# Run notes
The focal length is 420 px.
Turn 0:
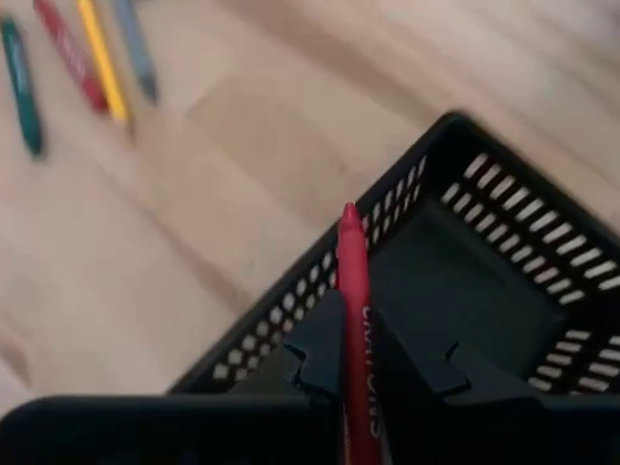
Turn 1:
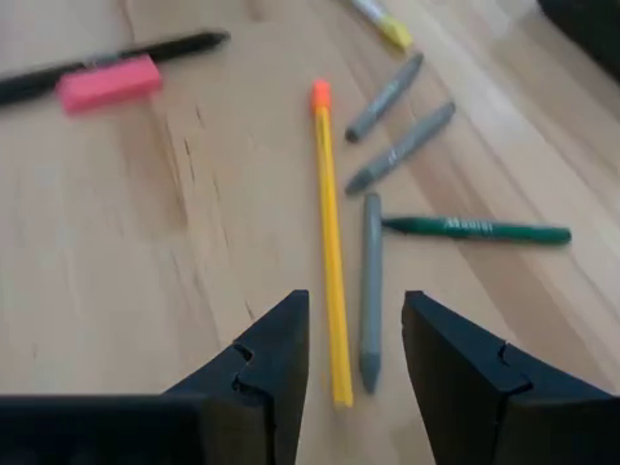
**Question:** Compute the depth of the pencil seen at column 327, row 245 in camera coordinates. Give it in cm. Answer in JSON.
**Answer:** {"estimate_cm": 17.9}

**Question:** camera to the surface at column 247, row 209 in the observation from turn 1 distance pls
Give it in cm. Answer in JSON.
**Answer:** {"estimate_cm": 19.1}

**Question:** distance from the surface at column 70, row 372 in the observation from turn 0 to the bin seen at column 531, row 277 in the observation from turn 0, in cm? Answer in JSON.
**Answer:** {"estimate_cm": 21.2}

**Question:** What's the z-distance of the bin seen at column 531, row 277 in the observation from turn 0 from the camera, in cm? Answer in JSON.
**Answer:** {"estimate_cm": 18.7}

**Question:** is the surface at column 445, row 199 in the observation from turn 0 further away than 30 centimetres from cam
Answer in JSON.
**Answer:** {"estimate": false}

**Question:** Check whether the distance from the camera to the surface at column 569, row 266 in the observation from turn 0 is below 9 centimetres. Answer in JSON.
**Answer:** {"estimate": false}

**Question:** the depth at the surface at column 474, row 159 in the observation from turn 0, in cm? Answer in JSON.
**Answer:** {"estimate_cm": 16.3}

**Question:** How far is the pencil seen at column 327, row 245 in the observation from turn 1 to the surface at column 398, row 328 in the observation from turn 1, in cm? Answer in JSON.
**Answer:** {"estimate_cm": 4.5}

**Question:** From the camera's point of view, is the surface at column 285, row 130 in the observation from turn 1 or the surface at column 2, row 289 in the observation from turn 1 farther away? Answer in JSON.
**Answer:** {"estimate": "surface at column 285, row 130 in the observation from turn 1"}

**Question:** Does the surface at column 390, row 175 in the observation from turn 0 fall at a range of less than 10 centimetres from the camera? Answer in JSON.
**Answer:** {"estimate": false}

